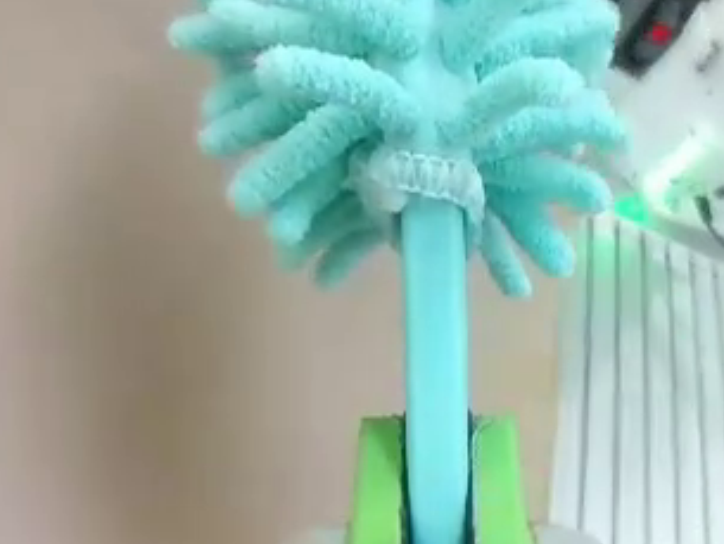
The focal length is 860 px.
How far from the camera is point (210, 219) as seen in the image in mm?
448

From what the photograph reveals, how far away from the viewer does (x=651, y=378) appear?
27.40 inches

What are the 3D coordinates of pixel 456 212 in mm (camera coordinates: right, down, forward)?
(15, -9, 132)

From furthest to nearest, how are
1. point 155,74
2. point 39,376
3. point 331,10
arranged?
point 155,74 → point 39,376 → point 331,10

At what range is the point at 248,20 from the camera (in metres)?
0.127

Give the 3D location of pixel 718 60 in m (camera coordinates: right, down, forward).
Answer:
(0.317, -0.190, 0.712)

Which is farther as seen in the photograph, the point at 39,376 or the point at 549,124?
the point at 39,376

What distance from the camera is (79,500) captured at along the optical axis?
0.341 metres

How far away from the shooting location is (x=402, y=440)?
0.448 feet

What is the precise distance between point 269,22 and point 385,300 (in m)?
0.340

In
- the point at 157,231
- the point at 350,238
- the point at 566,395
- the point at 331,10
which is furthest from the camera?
the point at 566,395

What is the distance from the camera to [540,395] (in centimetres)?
46.0

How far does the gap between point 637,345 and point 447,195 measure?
0.628m

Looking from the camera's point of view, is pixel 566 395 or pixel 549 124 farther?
pixel 566 395

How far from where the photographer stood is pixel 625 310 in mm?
729

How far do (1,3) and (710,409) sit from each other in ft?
2.085

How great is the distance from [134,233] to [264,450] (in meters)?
0.128

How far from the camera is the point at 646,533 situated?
0.608m

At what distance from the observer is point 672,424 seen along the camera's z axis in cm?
67.6

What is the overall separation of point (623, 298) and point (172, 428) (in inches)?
18.87

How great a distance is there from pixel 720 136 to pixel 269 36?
72.2 centimetres

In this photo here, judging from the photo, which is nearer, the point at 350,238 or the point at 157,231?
the point at 350,238

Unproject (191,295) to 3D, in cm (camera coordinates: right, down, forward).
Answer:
(-8.4, 1.2, 41.9)
